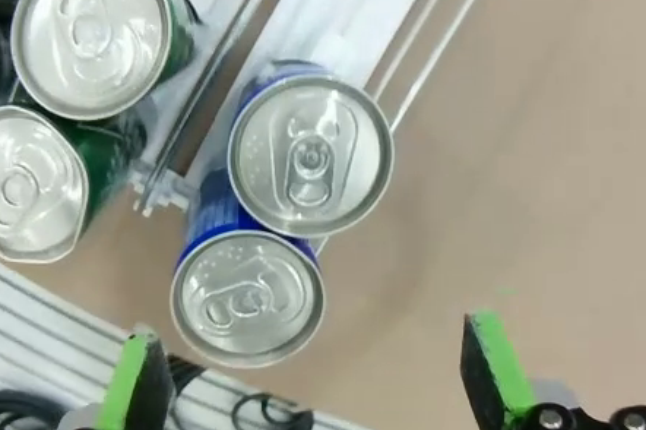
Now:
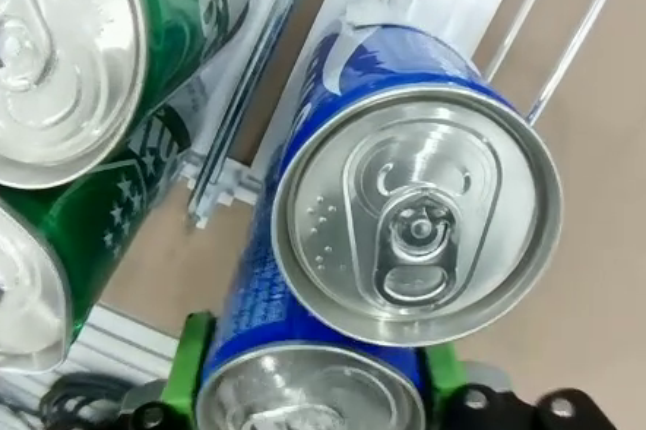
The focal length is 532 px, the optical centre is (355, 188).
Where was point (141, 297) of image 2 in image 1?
[84, 289]
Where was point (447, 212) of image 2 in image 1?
[327, 148]
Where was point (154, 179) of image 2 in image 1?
[129, 157]
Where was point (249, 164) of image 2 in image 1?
[183, 175]
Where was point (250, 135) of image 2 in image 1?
[185, 154]
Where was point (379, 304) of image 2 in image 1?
[287, 209]
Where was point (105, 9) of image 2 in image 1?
[147, 20]
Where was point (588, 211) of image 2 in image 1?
[454, 226]
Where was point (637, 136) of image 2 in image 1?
[493, 165]
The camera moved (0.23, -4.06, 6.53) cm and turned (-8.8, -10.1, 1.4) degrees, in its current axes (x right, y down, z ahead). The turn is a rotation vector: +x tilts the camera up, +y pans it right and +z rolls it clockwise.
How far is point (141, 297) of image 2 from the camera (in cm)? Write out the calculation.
In image 1: (84, 289)
Lens distortion: too large to triangulate
Estimated depth ≈ 26.4 cm
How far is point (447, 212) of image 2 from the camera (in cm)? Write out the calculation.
In image 1: (327, 148)
Lens distortion: small
Corrected for the turn = (327, 148) rotated by (8.8, 10.1, -1.4) degrees = (420, 63)
Disparity in y = 63 - 212 = -149 px
Pixels from centre = 63 - 188 = -125 px
Depth = (focal length · move down - pixels from centre · move ahead) / disparity = (532 · (-4.06) - (-125) · 6.53) / (-149) = (-2159.92 - (-816.25)) / (-149) = -1343.67 / (-149) = 9.0 cm
